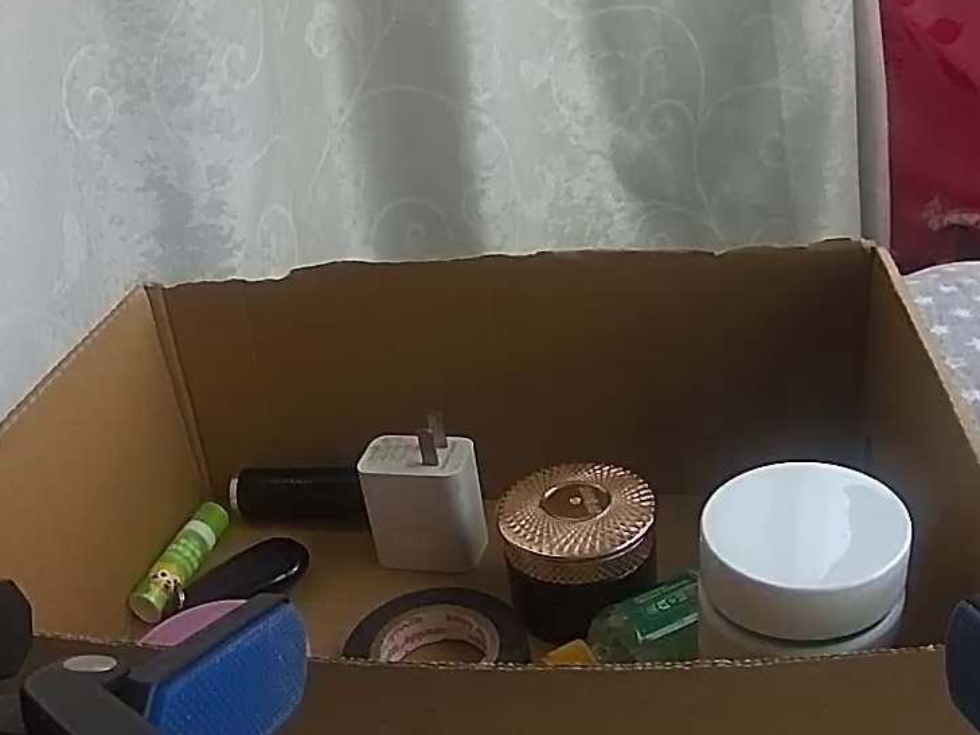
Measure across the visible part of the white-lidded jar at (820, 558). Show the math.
Physical span ~ 4.9 cm
Opposite edges: (698, 558), (910, 558)
Span in the image = 910 - 698 = 212 px
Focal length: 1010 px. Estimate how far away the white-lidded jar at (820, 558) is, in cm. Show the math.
Depth = focal length * physical span / span in the image = 1010 * 4.9 / 212 = 23.3 cm
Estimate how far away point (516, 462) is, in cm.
41.7
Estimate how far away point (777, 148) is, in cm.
114.9
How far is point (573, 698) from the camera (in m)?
0.193
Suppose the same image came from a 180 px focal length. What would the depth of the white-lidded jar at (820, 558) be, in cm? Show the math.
Depth = focal length * physical span / span in the image = 180 * 4.9 / 212 = 4.2 cm
